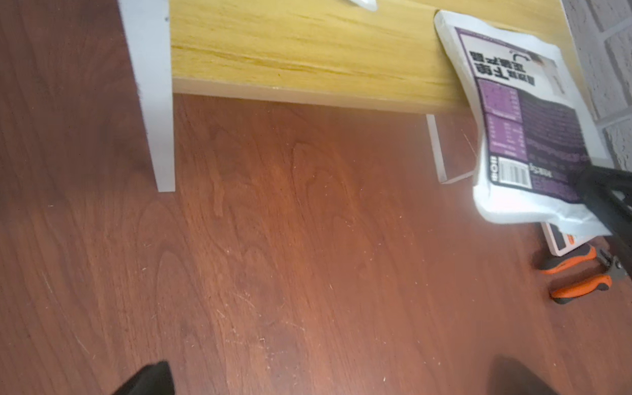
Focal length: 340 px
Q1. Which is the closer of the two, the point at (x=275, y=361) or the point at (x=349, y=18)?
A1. the point at (x=349, y=18)

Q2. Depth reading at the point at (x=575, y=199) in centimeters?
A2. roughly 17.7 centimetres

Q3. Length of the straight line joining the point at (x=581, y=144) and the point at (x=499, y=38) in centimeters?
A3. roughly 7.5 centimetres

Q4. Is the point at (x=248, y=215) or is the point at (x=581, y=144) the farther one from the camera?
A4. the point at (x=248, y=215)

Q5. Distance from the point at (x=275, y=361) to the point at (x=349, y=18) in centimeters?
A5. roughly 23.9 centimetres

